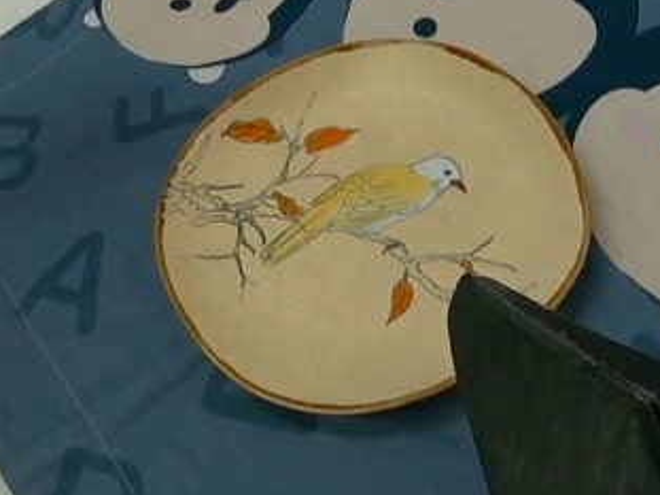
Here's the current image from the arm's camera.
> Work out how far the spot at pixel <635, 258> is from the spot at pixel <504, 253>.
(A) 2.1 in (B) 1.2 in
(A)
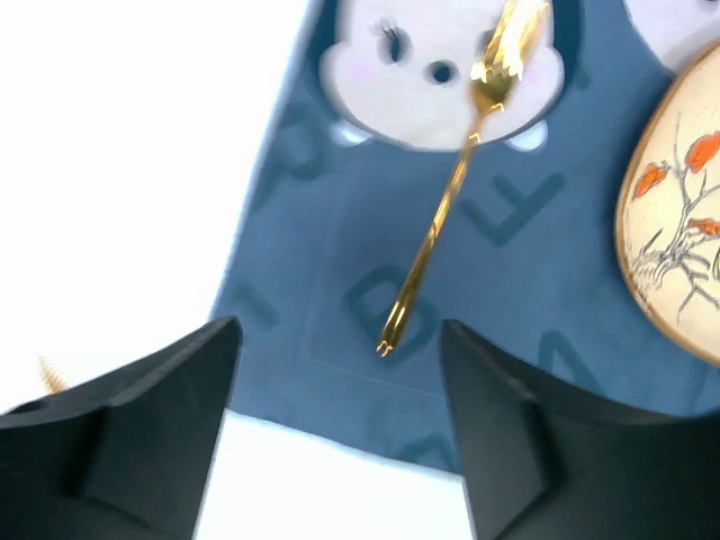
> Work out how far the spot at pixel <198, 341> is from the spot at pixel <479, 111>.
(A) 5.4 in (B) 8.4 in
(B)
